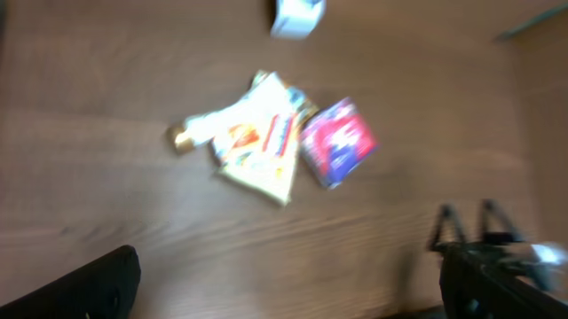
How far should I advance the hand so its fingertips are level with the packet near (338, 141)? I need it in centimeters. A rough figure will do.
42 cm
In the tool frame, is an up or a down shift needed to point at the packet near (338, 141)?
down
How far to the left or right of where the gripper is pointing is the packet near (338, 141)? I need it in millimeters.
right 97 mm
